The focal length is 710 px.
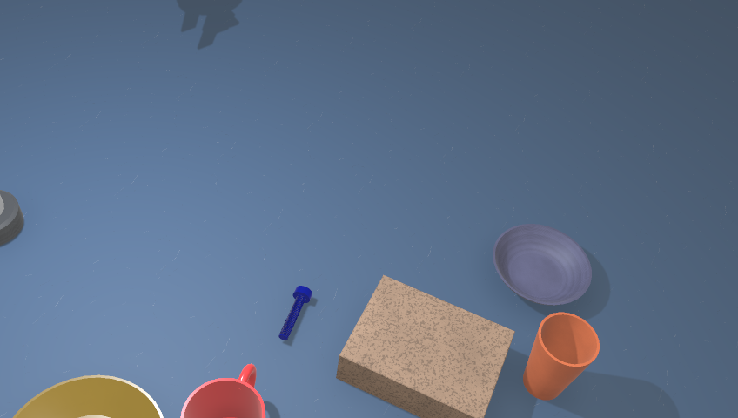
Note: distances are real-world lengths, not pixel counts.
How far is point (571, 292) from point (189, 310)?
493 millimetres

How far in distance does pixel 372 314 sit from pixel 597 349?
10.01 inches

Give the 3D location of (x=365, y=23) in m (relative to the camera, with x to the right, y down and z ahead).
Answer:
(-0.007, -0.342, 1.310)

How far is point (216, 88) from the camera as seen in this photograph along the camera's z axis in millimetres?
1150

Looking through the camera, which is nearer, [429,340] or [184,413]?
[184,413]

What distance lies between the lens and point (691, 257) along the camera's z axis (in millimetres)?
1020

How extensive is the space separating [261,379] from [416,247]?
0.928ft

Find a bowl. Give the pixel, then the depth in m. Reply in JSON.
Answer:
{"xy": [542, 264], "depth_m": 0.978}

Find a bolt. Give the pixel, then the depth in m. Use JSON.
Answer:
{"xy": [300, 299], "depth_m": 0.886}

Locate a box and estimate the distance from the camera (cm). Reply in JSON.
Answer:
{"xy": [424, 353], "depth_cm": 81.0}

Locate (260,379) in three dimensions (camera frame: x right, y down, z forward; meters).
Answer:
(-0.126, 0.198, 0.828)

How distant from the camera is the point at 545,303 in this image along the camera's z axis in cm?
90.2

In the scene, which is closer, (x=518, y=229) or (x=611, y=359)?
(x=611, y=359)

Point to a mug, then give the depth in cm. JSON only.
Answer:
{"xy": [226, 398], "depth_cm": 75.5}

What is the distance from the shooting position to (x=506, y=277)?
3.115ft

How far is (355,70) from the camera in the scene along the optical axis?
1.216 m

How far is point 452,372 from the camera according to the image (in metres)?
0.798

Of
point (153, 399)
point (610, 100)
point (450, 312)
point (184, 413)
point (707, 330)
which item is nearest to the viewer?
point (184, 413)

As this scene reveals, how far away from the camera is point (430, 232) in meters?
1.000

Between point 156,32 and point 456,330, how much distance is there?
758 millimetres

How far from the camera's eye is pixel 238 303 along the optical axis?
0.892 m
